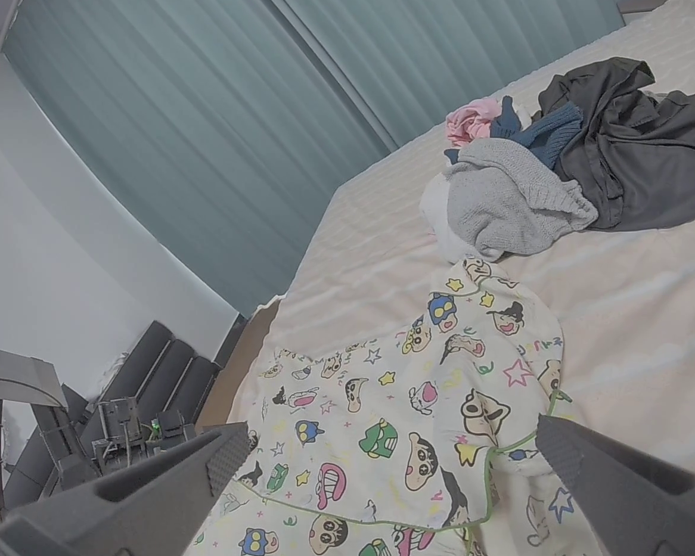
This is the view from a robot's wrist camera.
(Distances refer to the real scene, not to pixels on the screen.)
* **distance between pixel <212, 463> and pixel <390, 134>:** 1.517 metres.
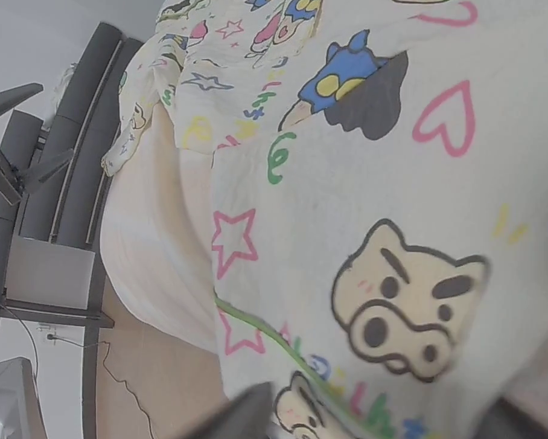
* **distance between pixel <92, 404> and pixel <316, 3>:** 2.227 metres.
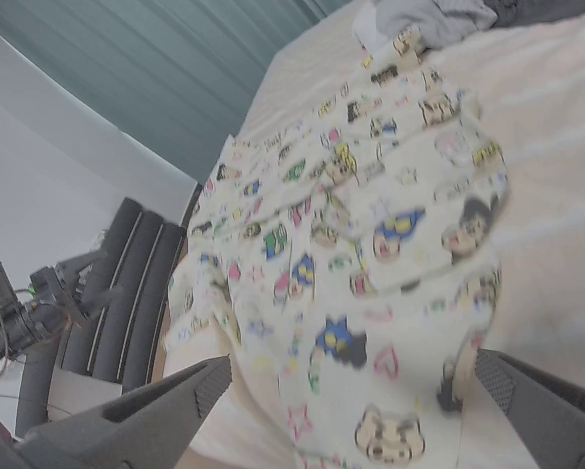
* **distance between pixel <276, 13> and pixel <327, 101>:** 1.224 metres.
